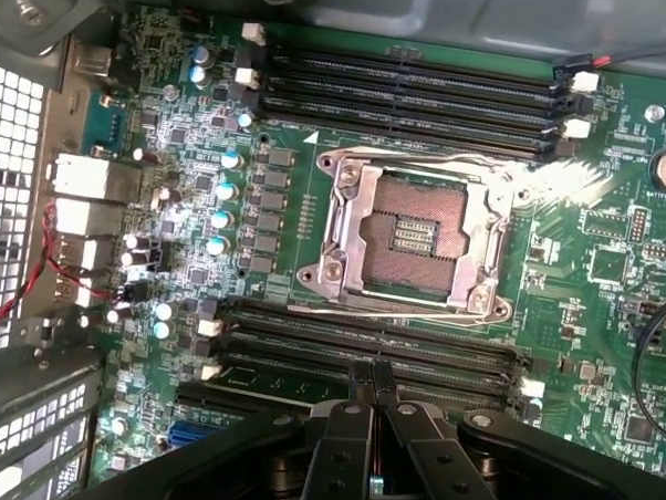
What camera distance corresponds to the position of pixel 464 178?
0.201 meters

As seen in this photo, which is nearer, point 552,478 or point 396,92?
point 552,478

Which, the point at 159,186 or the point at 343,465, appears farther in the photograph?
the point at 159,186

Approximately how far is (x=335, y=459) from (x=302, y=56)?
0.596ft

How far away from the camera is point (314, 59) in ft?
0.677

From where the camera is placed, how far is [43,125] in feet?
0.599

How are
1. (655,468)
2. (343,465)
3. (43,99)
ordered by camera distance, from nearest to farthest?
(343,465) < (43,99) < (655,468)

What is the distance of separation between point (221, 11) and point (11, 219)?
0.132m

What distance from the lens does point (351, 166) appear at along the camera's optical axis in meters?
0.203

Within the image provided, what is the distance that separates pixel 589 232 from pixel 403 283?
90 millimetres

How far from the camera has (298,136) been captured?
211 mm

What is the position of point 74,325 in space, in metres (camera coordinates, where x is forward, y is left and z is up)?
(0.215, 0.127, -0.037)

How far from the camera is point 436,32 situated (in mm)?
196

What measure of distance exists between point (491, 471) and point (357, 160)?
0.481ft

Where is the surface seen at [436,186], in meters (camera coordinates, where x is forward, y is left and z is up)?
(0.204, -0.049, 0.030)

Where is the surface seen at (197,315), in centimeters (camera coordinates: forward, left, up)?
(21.7, 6.7, -3.3)

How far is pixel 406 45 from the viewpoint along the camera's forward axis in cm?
20.4

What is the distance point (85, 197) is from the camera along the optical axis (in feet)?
0.633

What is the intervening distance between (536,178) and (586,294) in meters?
0.060

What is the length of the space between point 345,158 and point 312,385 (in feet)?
0.353

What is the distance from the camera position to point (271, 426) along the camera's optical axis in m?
0.098

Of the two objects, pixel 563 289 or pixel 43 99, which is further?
pixel 563 289

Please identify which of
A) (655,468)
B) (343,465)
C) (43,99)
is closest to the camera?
(343,465)
